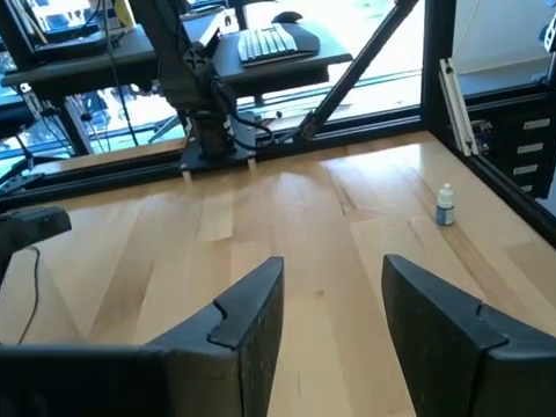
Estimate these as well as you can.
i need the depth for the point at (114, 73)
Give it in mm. 846 mm
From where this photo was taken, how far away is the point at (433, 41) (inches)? 20.9 in
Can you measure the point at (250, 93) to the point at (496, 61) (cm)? 266.5 cm
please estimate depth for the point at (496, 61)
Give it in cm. 273.6 cm
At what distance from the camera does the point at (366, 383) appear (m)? 0.279 m
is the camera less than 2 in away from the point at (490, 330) no
